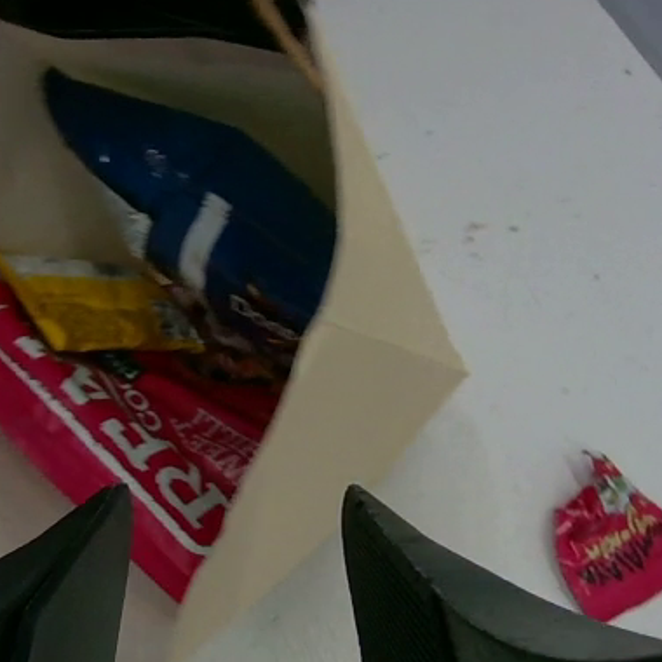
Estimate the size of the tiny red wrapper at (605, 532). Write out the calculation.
True size: about 8.0 cm
Endpoints: (577, 492), (651, 597)
Apparent size = sqrt((651 - 577)^2 + (597 - 492)^2) = 128 px
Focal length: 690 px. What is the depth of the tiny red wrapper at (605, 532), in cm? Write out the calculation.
Depth = focal length * true size / apparent size = 690 * 8.0 / 128 = 43.1 cm
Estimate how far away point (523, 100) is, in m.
0.574
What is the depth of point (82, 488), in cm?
27.7
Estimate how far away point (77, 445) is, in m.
0.280
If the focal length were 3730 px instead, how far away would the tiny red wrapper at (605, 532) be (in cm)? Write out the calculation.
Depth = focal length * true size / apparent size = 3730 * 8.0 / 128 = 233.1 cm
